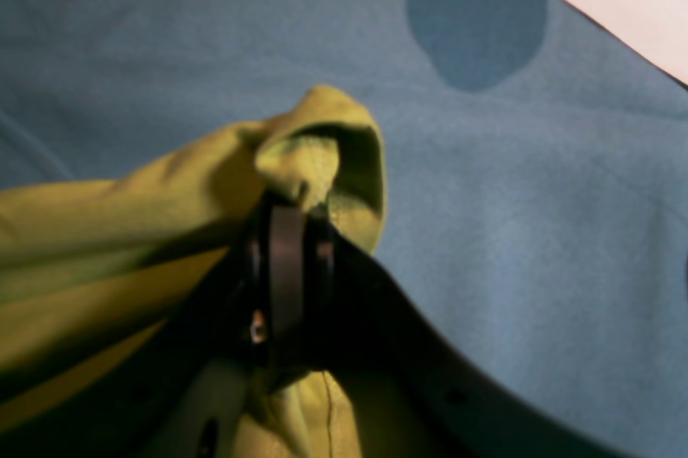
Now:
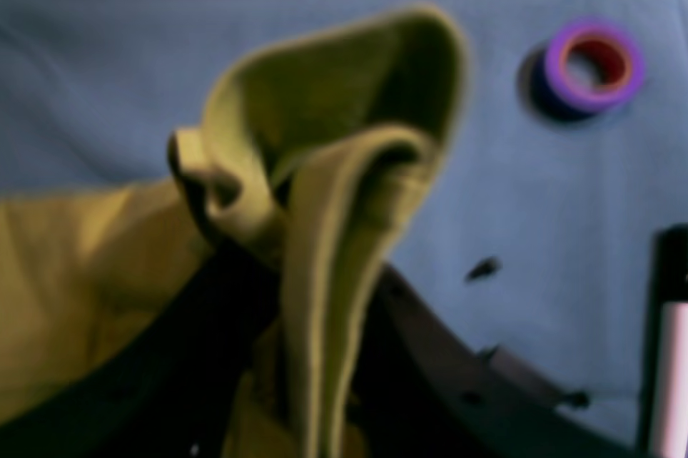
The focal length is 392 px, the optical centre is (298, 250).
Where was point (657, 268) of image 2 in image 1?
out of view
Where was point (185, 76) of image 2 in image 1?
hidden
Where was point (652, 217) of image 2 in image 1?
out of view
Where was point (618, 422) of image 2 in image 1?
out of view
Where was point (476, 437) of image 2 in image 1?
on the gripper
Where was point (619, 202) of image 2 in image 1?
out of view
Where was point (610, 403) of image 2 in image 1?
out of view
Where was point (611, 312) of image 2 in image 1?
out of view
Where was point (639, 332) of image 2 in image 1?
out of view
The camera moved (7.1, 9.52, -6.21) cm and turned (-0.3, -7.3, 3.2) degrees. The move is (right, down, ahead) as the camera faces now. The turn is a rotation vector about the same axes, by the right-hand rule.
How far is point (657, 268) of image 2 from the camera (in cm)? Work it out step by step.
Match in image 1: out of view, so can't triangulate
Depth by eye ≈ 20.7 cm
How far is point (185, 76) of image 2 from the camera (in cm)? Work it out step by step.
Match in image 1: hidden, so can't triangulate
Depth by eye ≈ 22.3 cm
